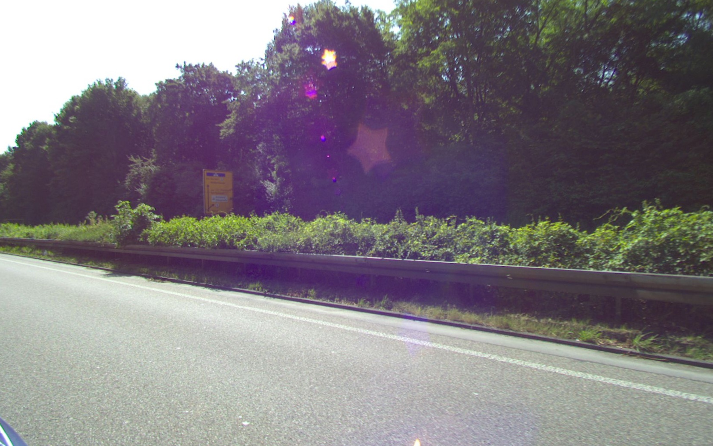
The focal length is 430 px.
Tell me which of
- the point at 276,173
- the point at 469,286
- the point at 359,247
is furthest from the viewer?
the point at 276,173

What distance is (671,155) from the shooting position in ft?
64.9

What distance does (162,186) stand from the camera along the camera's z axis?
4517cm

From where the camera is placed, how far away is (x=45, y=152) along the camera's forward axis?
7581cm

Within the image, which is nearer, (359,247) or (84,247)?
(359,247)

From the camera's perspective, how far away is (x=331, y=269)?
8.34 metres

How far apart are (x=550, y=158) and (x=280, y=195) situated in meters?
22.5

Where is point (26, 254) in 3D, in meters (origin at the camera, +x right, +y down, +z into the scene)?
(-16.86, 1.58, 21.35)

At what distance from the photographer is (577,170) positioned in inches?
831

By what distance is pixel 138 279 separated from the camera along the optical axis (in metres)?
11.9

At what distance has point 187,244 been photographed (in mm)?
11658

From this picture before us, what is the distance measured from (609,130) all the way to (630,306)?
1770cm

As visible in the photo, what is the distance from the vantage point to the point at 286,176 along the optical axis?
42.5 meters

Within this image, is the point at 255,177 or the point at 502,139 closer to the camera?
the point at 502,139

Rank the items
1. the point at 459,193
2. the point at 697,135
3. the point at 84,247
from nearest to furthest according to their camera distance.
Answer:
the point at 84,247
the point at 697,135
the point at 459,193

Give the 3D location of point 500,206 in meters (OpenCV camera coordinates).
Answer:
(7.93, -0.88, 23.93)

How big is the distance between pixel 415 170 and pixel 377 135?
12.1 feet

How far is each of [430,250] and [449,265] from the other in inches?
31.0

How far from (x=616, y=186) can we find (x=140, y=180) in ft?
170

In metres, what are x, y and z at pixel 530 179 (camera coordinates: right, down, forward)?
(9.10, -2.19, 22.83)

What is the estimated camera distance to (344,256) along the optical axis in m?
8.07

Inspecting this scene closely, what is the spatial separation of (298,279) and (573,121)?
21030mm

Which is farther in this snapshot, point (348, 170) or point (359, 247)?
point (348, 170)
